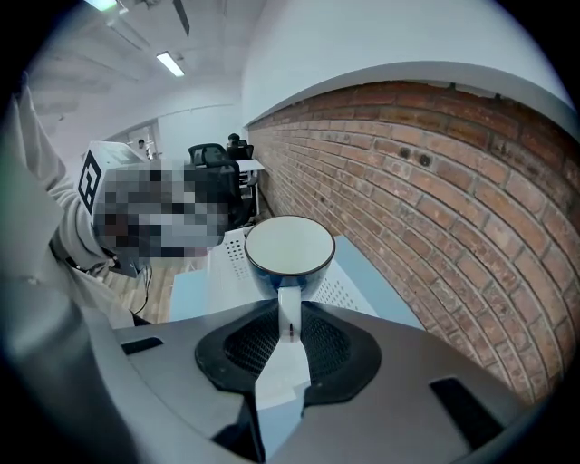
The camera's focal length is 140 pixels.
Need the closer of the spot at pixel [265, 126] and the spot at pixel [311, 250] to the camera.
the spot at pixel [311, 250]

Which one is deeper in the image, the spot at pixel [224, 141] or the spot at pixel [281, 332]?
the spot at pixel [224, 141]

I want the one farther from the camera, the cup at [290, 246] or the spot at pixel [243, 168].
the spot at pixel [243, 168]

What is the distance between the camera and the spot at pixel [293, 258]?
0.109 metres

Compute the depth of the spot at pixel [266, 276] in camera coordinates.
0.104 metres

